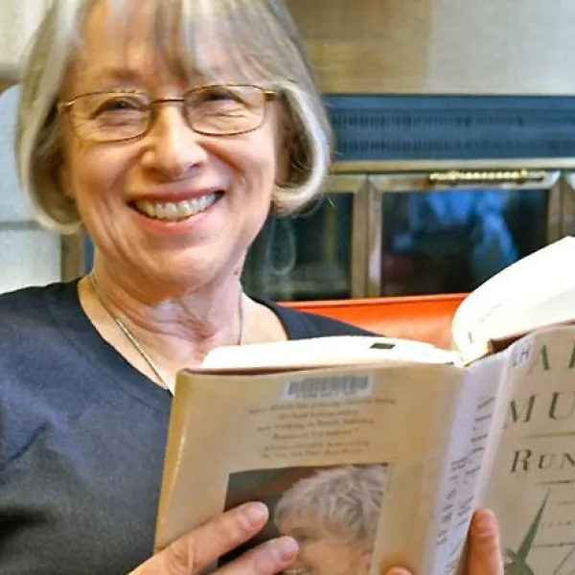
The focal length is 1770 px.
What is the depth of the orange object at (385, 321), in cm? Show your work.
Opposite edges: (281, 303), (466, 295)
Actual size ~ 13.0 cm
Size in pixels = sqrt((466 - 281)**2 + (303 - 295)**2) = 185 px
Distance from the camera = focal length * actual size / size in pixels = 1770 * 13.0 / 185 = 124.4 cm
